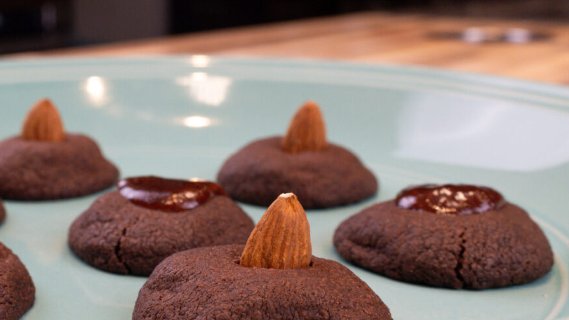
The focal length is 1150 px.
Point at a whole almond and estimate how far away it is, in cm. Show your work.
Location: (279, 237)
Opposite edges: (262, 267), (299, 201)
Apparent size = √((299 - 262)² + (267 - 201)²) = 76 px
True size ≈ 1.4 cm
Distance from the camera = focal length × true size / apparent size = 1150 × 1.4 / 76 = 21.2 cm
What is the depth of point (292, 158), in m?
0.299
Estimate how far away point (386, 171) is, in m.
0.322
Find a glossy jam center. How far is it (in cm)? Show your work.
Location: (167, 193)
Opposite edges: (118, 190), (224, 194)
Apparent size = √((224 - 118)² + (194 - 190)²) = 106 px
True size ≈ 2.4 cm
Distance from the camera = focal length × true size / apparent size = 1150 × 2.4 / 106 = 26.0 cm
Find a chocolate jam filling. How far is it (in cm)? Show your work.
Location: (450, 199)
Opposite edges: (395, 197), (503, 200)
Apparent size = √((503 - 395)² + (200 - 197)²) = 108 px
True size ≈ 2.5 cm
Distance from the camera = focal length × true size / apparent size = 1150 × 2.5 / 108 = 26.6 cm
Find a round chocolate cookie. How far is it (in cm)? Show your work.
Location: (255, 303)
Opposite edges: (138, 300), (389, 311)
Apparent size = √((389 - 138)² + (311 - 300)²) = 251 px
True size ≈ 4.6 cm
Distance from the camera = focal length × true size / apparent size = 1150 × 4.6 / 251 = 21.1 cm
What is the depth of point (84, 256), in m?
0.258
